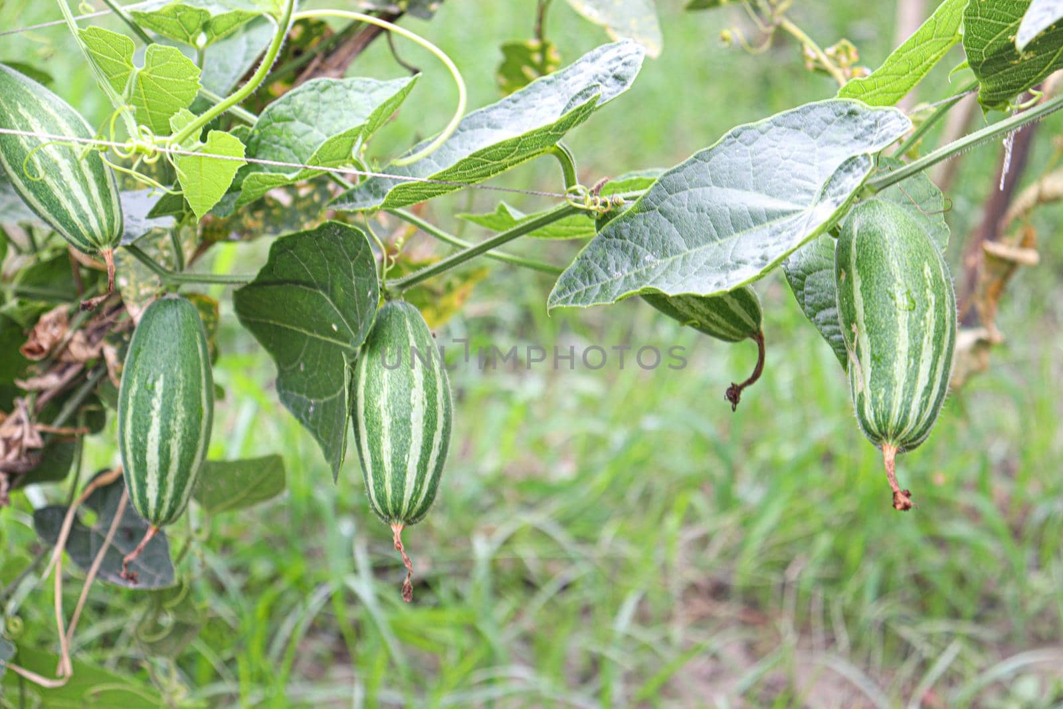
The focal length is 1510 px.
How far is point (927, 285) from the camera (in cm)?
45.0
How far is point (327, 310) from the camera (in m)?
0.518
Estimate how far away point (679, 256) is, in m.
0.453
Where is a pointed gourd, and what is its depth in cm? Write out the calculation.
Position in the image: (894, 327)
Edge pixels: (883, 200), (909, 508)
Span in pixels = √((909 − 883)² + (508 − 200)²) = 309 px
True span ≈ 9.2 cm
Distance = focal length × true span / span in pixels = 1510 × 9.2 / 309 = 45.0 cm
